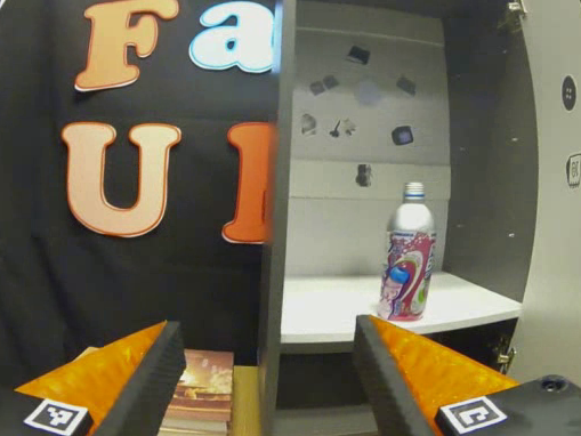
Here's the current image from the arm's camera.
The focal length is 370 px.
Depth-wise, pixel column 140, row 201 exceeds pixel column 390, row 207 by 107 mm.
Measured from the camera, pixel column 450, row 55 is 642 mm away.
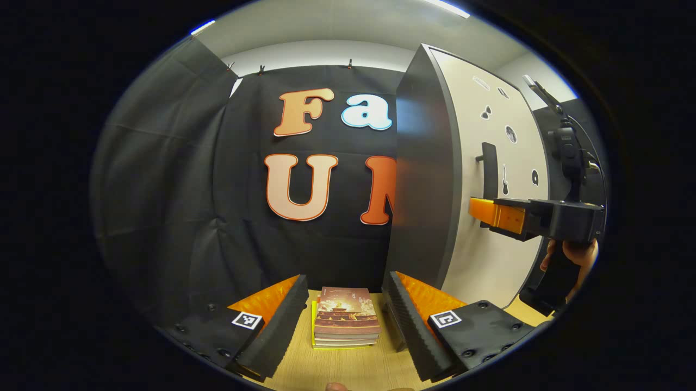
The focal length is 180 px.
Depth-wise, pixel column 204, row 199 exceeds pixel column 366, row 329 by 273 mm.
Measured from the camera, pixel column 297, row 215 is 682 mm away.
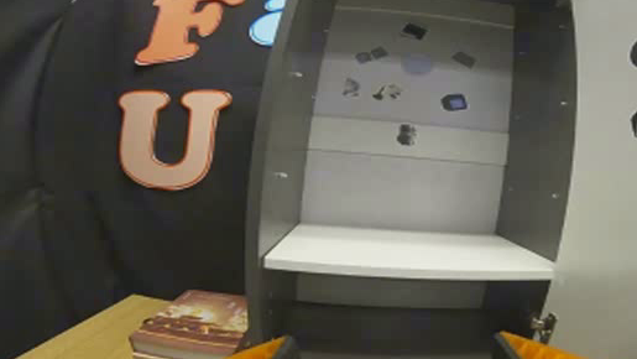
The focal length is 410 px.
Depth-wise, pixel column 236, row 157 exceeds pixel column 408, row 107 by 223 mm.
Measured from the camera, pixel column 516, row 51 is 683 mm away.
